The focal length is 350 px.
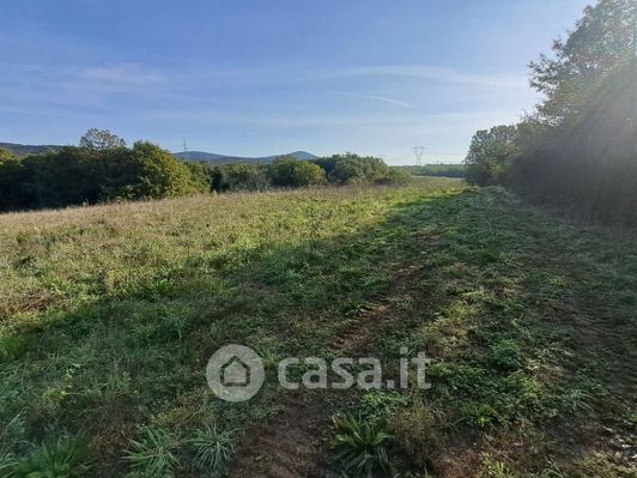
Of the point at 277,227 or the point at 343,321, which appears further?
the point at 277,227

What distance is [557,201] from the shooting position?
41.5 ft

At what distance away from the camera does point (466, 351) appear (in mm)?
3303

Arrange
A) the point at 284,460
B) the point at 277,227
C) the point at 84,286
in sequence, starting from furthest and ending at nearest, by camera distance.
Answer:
the point at 277,227
the point at 84,286
the point at 284,460

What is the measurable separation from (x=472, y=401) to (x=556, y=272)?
3749 mm

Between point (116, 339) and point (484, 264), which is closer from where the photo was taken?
point (116, 339)

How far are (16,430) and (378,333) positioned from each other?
119 inches

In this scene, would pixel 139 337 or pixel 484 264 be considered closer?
pixel 139 337

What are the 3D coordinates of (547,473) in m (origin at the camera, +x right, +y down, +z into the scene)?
(1.31, 1.33, 2.07)

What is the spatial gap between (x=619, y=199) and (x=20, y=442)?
38.3 ft

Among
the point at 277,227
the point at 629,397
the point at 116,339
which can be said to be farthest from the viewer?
the point at 277,227

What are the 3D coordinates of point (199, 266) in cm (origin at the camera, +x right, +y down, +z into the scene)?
(-203, 46, 603)

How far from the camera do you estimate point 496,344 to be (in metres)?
3.40

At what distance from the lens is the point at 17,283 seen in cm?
519

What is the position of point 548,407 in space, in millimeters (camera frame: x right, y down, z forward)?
(1652, 1206, 2589)

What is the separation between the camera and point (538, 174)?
16267 millimetres

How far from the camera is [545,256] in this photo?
20.5ft

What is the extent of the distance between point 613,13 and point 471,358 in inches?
912

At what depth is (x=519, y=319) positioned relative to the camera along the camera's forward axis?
3.88m

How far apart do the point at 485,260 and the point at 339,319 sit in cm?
321

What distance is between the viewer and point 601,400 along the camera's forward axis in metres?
2.65

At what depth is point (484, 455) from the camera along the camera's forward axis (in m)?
2.22

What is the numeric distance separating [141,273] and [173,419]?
359cm
